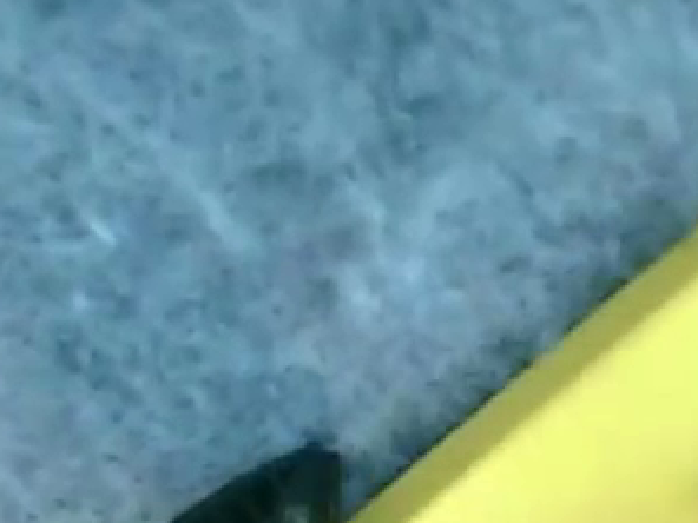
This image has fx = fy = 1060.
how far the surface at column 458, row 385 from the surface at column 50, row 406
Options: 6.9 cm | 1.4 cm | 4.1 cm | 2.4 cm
4.1 cm
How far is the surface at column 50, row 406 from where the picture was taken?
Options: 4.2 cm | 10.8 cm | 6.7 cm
10.8 cm
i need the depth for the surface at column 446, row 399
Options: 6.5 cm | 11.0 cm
11.0 cm
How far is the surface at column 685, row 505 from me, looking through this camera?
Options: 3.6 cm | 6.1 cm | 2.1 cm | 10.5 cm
10.5 cm
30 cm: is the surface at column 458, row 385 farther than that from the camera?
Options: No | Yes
No
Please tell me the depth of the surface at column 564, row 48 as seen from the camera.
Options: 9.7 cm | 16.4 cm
9.7 cm
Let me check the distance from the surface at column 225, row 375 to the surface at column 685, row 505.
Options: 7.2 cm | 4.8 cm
4.8 cm
